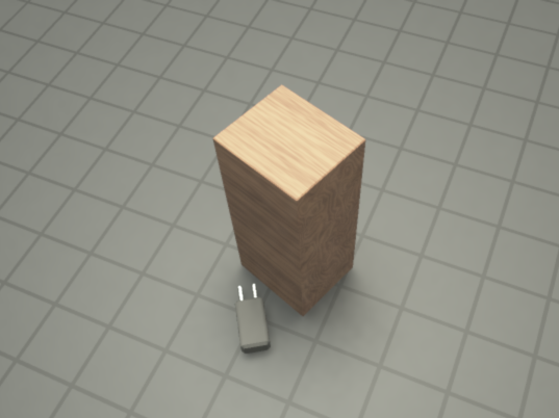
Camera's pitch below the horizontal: 55°
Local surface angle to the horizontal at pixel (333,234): 90°
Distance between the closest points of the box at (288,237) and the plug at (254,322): 9 millimeters
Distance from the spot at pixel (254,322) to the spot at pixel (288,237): 114 millimeters
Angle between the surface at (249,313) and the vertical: 90°
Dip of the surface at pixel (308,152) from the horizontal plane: 0°
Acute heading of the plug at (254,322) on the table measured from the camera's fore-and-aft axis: 4°
